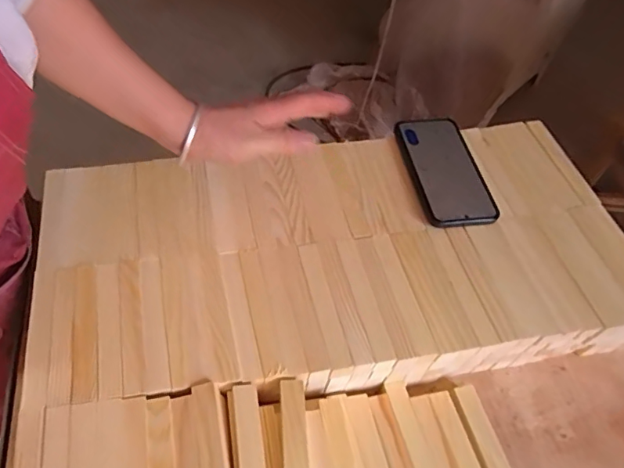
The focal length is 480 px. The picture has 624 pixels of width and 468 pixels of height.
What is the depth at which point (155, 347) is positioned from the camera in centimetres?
42.3

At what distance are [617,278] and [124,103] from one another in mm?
516

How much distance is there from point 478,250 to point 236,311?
0.265 meters

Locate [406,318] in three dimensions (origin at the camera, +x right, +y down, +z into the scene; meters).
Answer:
(0.090, 0.082, 0.473)

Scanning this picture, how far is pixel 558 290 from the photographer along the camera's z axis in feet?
1.662

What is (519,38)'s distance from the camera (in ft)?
5.311

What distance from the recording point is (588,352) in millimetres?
536

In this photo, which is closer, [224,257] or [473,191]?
[224,257]

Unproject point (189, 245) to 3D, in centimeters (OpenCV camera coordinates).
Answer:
(-12.9, 1.2, 49.8)

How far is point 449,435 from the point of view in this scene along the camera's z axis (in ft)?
1.536

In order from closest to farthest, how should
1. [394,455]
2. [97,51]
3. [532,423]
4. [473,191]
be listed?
[97,51] → [394,455] → [532,423] → [473,191]

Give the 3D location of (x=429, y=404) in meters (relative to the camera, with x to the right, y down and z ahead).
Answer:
(0.115, 0.169, 0.484)

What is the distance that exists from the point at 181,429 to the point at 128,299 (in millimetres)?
136

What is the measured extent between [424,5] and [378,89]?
0.297m

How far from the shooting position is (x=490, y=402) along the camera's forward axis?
51.0cm

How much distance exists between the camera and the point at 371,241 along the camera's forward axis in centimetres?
52.5

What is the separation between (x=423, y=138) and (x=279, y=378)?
1.130 ft

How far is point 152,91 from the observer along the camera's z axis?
1.397 ft

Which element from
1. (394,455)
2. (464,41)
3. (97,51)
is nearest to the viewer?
(97,51)

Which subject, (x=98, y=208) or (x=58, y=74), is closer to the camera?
(x=58, y=74)

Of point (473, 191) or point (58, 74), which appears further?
point (473, 191)

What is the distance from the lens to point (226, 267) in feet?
1.602

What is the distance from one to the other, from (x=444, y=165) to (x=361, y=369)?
10.50 inches
